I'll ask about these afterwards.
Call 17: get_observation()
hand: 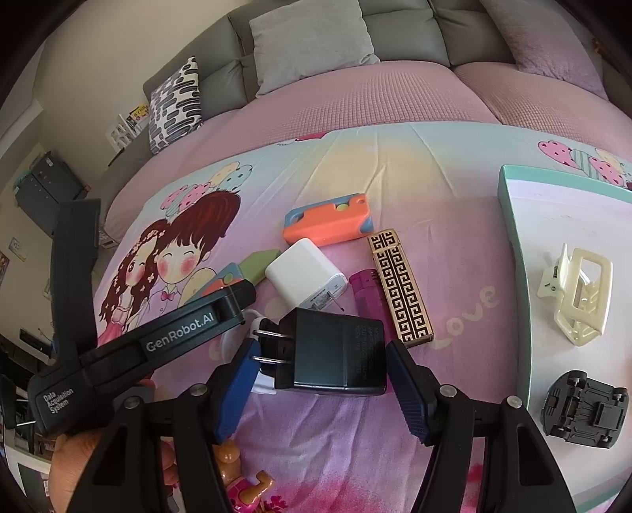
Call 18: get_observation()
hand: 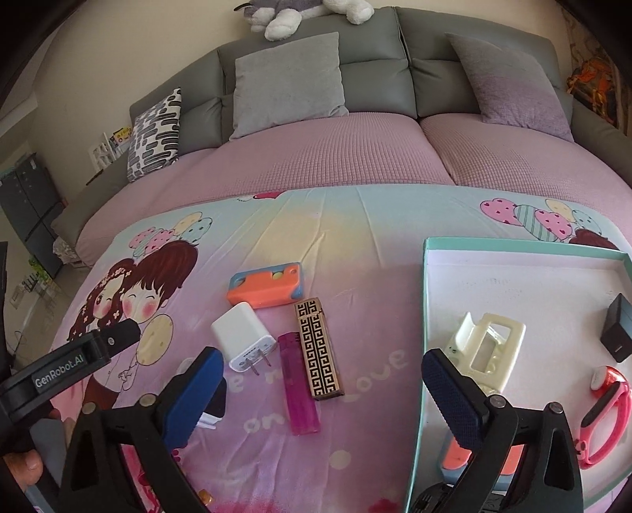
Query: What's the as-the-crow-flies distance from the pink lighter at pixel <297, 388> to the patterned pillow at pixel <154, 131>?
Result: Approximately 115.9 cm.
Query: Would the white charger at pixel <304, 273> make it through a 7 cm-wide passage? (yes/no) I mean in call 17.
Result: Yes.
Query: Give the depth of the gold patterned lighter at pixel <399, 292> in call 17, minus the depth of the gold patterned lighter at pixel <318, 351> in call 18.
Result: -2.9 cm.
